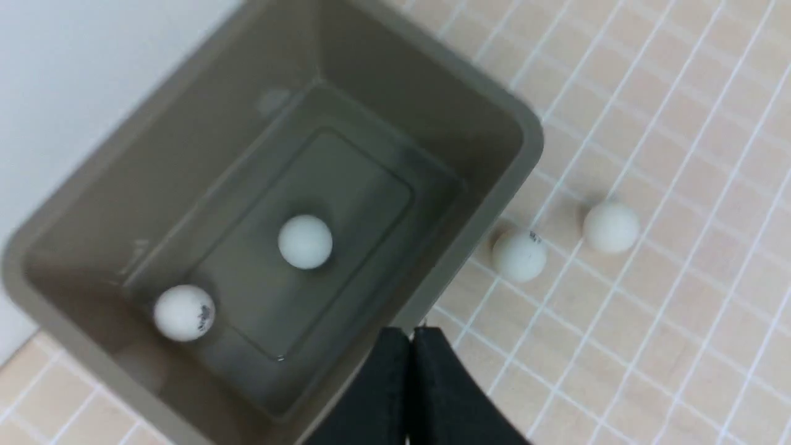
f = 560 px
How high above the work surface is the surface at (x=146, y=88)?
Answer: Measured up from the work surface, the surface at (x=146, y=88) is at 12.7 cm.
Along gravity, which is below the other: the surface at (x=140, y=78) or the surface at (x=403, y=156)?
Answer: Of the surface at (x=140, y=78) and the surface at (x=403, y=156), the surface at (x=403, y=156) is lower.
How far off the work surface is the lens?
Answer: The lens's height over the work surface is 42.9 cm.
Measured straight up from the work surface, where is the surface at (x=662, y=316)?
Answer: The surface at (x=662, y=316) is 0.0 cm above the work surface.
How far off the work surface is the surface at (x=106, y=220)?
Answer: The surface at (x=106, y=220) is 7.9 cm above the work surface.
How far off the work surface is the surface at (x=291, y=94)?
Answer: The surface at (x=291, y=94) is 3.1 cm above the work surface.
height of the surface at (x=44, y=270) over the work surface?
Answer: Measured up from the work surface, the surface at (x=44, y=270) is at 9.0 cm.
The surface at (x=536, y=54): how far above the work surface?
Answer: Relative to the work surface, the height of the surface at (x=536, y=54) is 0.0 cm.
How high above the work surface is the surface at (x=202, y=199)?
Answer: Measured up from the work surface, the surface at (x=202, y=199) is at 1.7 cm.
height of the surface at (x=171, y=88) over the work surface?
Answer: The surface at (x=171, y=88) is 12.1 cm above the work surface.
